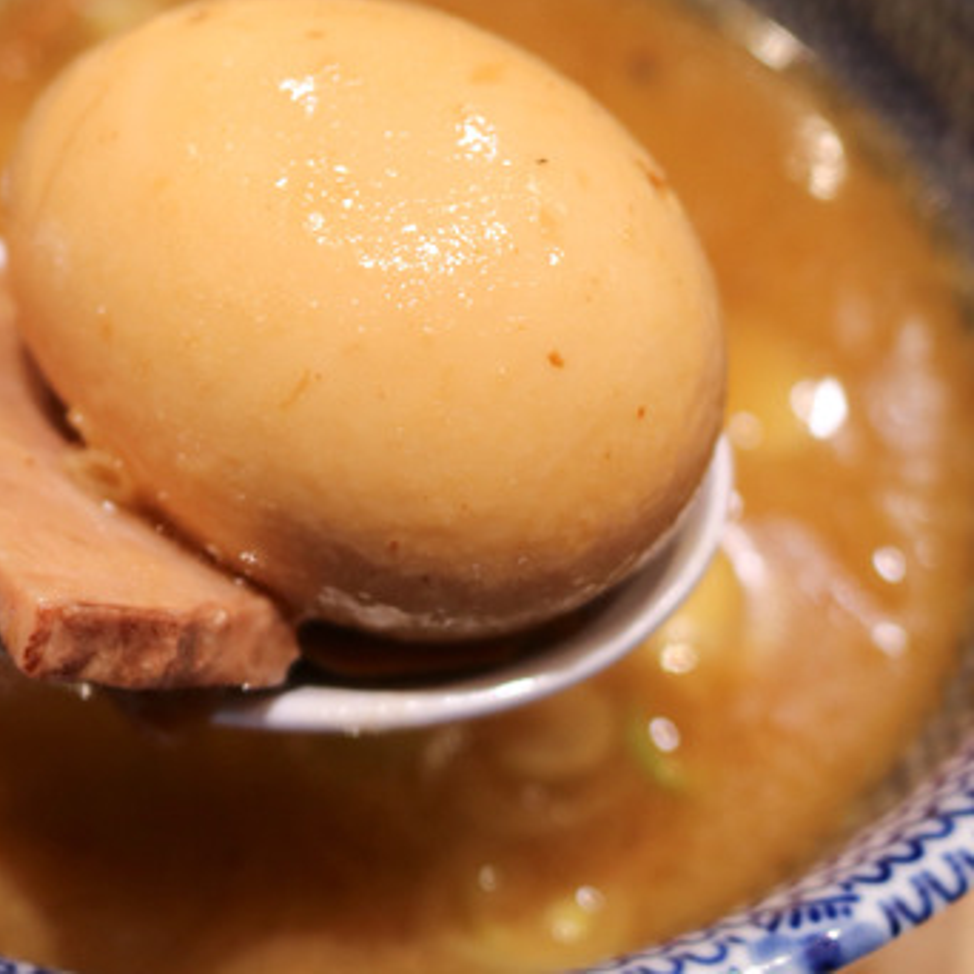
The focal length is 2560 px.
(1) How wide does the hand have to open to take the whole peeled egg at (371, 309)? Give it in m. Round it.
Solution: 0.04 m
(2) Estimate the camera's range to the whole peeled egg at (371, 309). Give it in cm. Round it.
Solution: 17 cm
